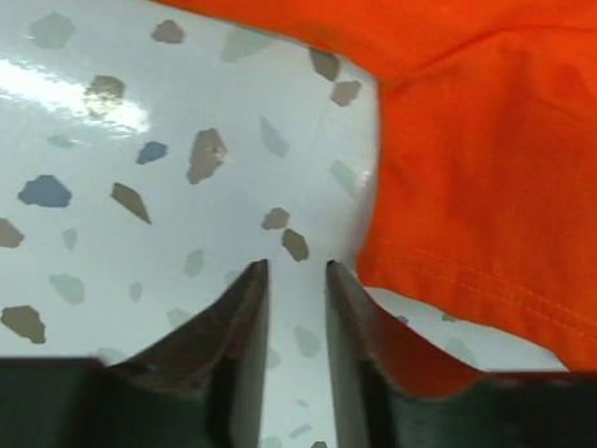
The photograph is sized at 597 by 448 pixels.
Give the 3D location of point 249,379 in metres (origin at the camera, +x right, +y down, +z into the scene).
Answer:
(-0.011, 0.034, 0.116)

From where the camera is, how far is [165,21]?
16.4cm

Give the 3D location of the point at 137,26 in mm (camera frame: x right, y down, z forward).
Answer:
(-52, -63, 164)

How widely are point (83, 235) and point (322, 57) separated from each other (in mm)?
108

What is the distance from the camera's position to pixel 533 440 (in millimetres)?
32

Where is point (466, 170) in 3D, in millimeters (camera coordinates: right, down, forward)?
(58, -19, 178)

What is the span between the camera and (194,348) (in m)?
0.08

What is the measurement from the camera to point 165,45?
0.545ft

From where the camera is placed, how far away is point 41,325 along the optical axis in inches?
8.03

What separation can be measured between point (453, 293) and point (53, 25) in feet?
0.53

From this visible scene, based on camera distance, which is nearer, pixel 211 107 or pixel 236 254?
pixel 211 107

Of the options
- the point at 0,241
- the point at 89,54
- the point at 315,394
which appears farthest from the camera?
the point at 315,394

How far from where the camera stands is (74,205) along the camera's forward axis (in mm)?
186

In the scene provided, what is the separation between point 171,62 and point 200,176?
40mm

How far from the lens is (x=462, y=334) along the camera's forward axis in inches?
8.20

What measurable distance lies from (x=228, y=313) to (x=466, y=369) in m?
0.05

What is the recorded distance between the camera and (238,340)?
0.297ft

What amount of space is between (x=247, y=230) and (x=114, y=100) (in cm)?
6.4

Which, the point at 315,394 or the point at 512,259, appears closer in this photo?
the point at 512,259

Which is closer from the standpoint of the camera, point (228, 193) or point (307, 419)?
point (228, 193)

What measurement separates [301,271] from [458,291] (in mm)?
58

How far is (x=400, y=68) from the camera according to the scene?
16.5cm

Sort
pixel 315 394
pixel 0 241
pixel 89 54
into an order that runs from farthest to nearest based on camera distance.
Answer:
1. pixel 315 394
2. pixel 0 241
3. pixel 89 54
